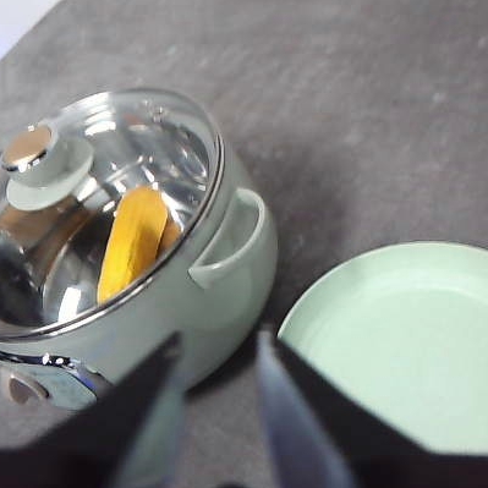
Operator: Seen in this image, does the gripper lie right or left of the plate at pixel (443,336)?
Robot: left
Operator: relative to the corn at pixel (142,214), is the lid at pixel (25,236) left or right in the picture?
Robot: left
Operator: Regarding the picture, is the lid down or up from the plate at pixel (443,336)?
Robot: up
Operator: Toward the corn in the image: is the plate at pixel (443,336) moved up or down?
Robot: up
